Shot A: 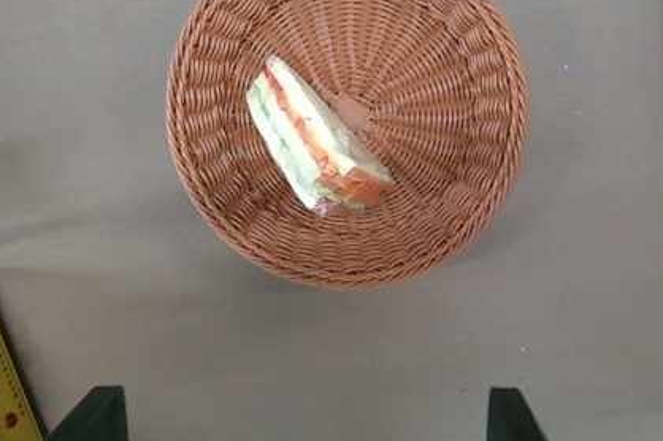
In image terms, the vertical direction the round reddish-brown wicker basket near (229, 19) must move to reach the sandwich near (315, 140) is down.
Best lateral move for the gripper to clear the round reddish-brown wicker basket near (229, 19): right.
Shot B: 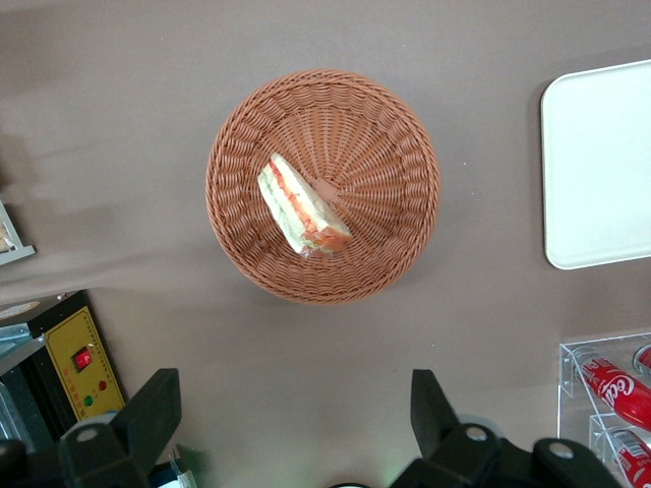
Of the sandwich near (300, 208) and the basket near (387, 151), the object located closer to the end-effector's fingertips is the sandwich.
